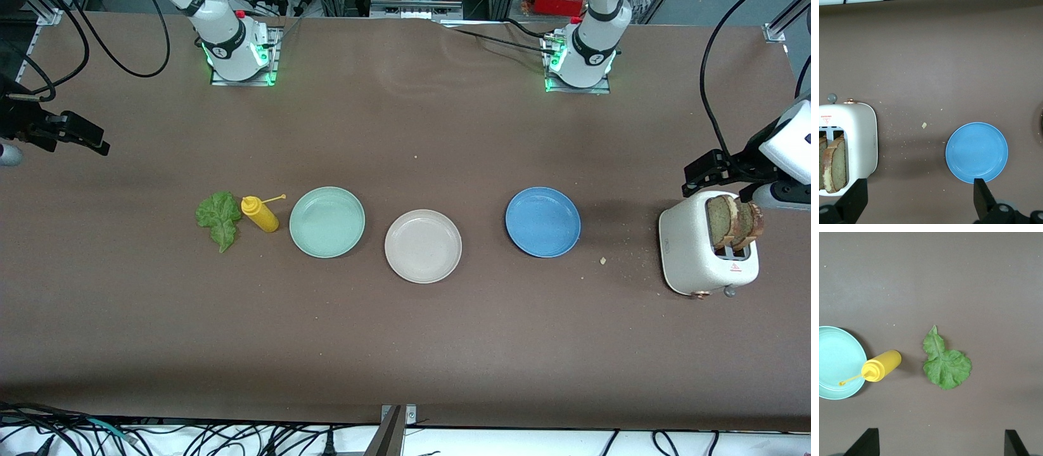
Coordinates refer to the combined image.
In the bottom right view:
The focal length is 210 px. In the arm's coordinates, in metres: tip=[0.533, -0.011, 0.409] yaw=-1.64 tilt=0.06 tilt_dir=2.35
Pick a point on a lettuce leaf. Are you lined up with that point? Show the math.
Lettuce leaf: at (944, 362)
Spot straight below the gripper: (957, 355)
Offset right in the picture ≈ -0.036 m
Offset up in the picture ≈ -0.017 m
Picture right, in the arm's axes = (cos(yaw), sin(yaw)) = (cos(-1.64), sin(-1.64)) = (-0.069, -0.998)
Picture up, in the arm's axes = (-sin(yaw), cos(yaw)) = (0.998, -0.069)
Move = offset right × picture right + offset up × picture up = -0.036 × (-0.069, -0.998) + (-0.017) × (0.998, -0.069) = (-0.014, 0.037) m
Target = tip + move = (0.533, -0.011) + (-0.014, 0.037) = (0.519, 0.026) m
Distance to move = √((-0.014)² + 0.037²) = 0.040 m
Lined up (within 0.02 m)? 0.040 ≥ 0.02, so no
